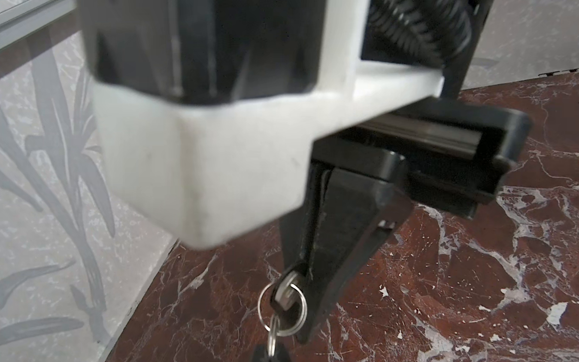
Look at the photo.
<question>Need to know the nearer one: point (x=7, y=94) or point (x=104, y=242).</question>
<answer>The closer one is point (x=7, y=94).</answer>
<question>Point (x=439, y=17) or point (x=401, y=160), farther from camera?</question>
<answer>Point (x=401, y=160), by depth.</answer>
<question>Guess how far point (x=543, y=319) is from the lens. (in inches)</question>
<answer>11.5 in or so.</answer>
